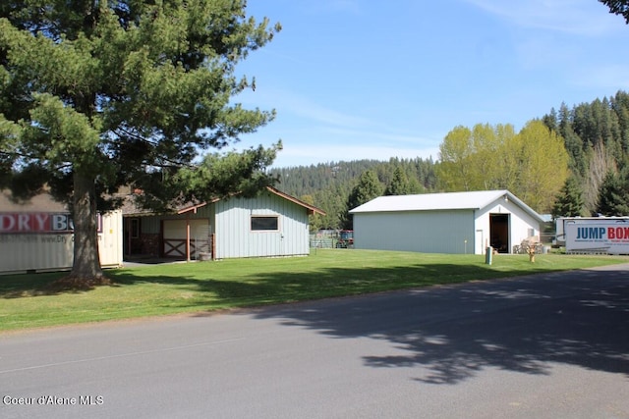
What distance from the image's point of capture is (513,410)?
18.9 ft

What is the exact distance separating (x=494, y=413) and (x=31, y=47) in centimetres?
1246

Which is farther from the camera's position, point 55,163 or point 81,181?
point 81,181

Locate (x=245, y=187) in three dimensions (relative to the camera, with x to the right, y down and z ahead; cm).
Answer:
(-208, -65, 1741)

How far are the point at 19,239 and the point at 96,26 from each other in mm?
12731

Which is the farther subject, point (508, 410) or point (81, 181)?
point (81, 181)

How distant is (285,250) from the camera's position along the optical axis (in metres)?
34.5

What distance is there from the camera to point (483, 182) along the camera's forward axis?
63312 millimetres

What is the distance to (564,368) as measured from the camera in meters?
7.45

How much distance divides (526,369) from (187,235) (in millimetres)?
25612

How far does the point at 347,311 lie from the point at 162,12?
8.96 m

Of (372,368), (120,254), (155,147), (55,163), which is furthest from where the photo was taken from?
(120,254)

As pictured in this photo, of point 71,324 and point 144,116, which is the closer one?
point 71,324

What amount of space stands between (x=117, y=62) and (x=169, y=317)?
6088 millimetres

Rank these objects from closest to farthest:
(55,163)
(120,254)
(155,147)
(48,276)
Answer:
1. (55,163)
2. (155,147)
3. (48,276)
4. (120,254)

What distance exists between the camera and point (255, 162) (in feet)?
58.2

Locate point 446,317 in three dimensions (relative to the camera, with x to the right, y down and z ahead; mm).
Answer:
(2686, 2196, 11805)

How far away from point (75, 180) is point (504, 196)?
1239 inches

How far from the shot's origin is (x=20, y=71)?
13.7m

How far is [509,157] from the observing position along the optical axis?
62.0 m

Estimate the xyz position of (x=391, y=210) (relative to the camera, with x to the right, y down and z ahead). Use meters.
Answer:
(5.92, 0.08, 44.59)

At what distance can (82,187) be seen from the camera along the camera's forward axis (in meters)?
17.3

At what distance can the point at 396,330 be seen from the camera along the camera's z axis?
10.3 m
